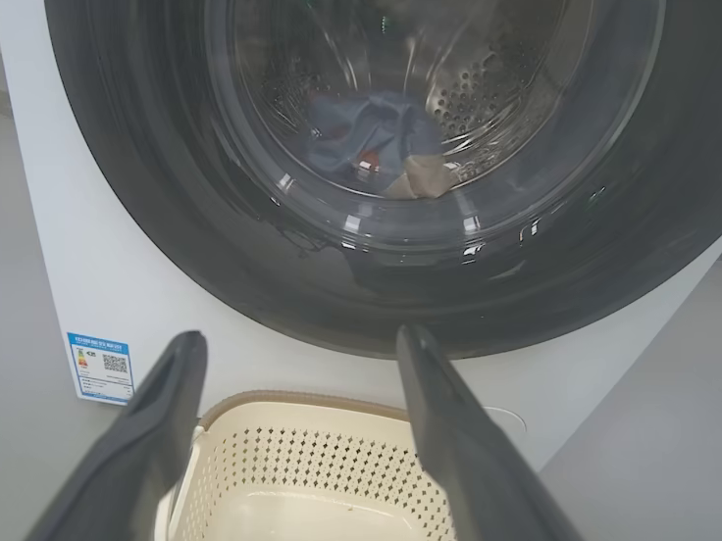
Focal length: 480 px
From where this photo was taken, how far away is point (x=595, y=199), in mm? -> 343 mm
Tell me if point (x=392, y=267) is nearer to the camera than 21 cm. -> no
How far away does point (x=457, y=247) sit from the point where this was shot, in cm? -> 39.9 cm
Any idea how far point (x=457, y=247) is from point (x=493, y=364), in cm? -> 14.4 cm
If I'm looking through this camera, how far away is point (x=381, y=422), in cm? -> 48.0 cm
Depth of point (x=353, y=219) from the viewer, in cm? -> 40.5 cm
